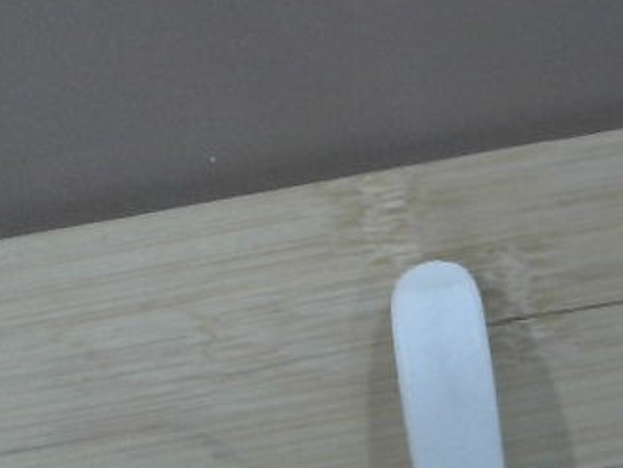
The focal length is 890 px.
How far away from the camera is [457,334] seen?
160 millimetres

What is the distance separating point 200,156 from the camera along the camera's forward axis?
20.0 centimetres

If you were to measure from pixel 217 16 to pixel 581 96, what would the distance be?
0.08 metres

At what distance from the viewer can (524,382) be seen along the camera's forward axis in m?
0.17

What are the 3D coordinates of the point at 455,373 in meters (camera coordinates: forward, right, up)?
(0.158, 0.026, -0.025)

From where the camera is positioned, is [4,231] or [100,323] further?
[4,231]

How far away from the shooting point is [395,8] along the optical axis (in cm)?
19.5

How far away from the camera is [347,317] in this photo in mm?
177

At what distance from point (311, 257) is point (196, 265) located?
0.075 feet

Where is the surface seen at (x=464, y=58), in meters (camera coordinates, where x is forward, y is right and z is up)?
(0.192, 0.033, 0.039)

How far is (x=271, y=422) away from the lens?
0.18 meters

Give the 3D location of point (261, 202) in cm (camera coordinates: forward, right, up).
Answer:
(18.1, -1.0, 0.6)

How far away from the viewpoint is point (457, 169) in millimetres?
176

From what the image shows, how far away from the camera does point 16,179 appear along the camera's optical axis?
0.674 ft

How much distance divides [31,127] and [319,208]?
0.07 meters

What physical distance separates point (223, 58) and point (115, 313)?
0.197 feet

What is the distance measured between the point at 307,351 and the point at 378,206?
0.03m

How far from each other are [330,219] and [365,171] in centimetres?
2.0

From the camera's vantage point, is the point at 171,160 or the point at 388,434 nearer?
the point at 388,434

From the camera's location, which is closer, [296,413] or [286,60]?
[296,413]

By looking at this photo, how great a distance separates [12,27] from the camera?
20.8 centimetres
